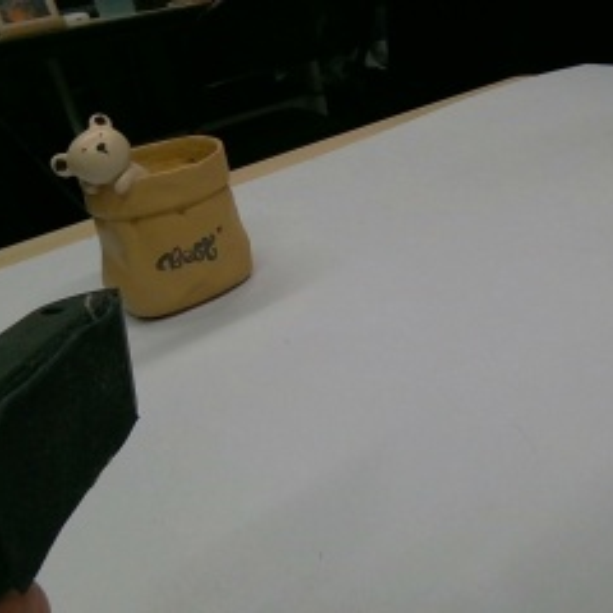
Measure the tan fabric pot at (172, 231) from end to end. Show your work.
Real size ≈ 7.2 cm
Opposite edges: (101, 245), (237, 207)
Size in pixels = √((237 - 101)² + (245 - 207)²) = 141 px
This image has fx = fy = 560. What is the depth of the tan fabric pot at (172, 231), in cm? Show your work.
Distance = focal length × real size / size in pixels = 560 × 7.2 / 141 = 28.6 cm
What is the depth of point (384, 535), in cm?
17.7
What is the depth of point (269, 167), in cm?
54.9
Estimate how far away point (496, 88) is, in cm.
64.6
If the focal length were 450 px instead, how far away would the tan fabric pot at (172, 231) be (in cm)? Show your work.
Distance = focal length × real size / size in pixels = 450 × 7.2 / 141 = 23.0 cm
